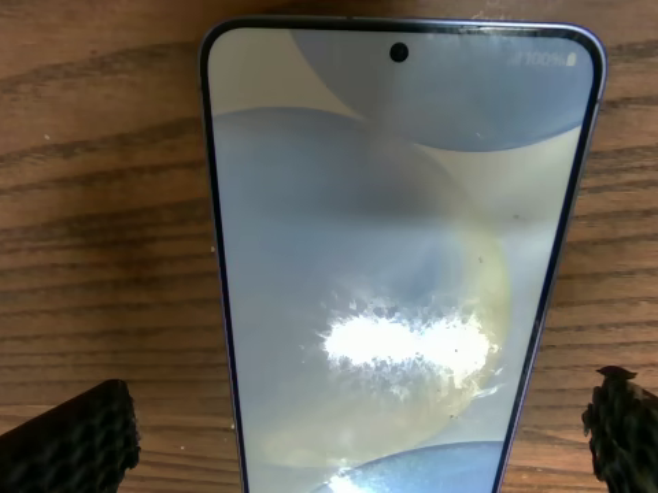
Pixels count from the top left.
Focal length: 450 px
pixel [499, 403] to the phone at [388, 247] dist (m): 0.05
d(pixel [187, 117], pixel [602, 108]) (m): 0.09
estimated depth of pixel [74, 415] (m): 0.07
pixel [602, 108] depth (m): 0.09
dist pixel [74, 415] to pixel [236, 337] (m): 0.04
